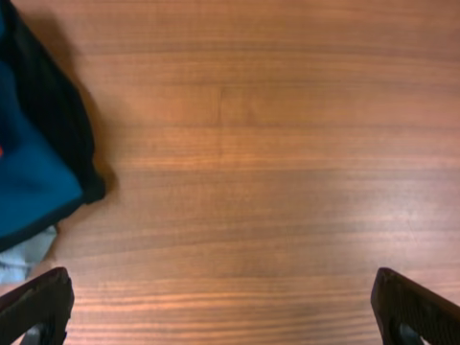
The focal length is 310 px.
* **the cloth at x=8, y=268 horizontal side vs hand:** Left
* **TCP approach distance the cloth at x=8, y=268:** 5.4 in
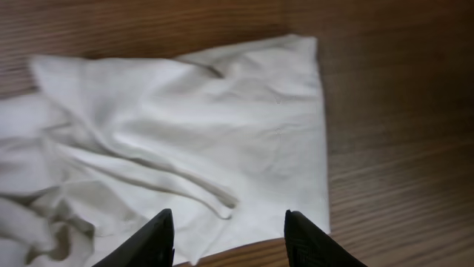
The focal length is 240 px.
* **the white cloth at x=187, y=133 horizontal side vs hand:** Left
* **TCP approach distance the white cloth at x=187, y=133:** 2.9 in
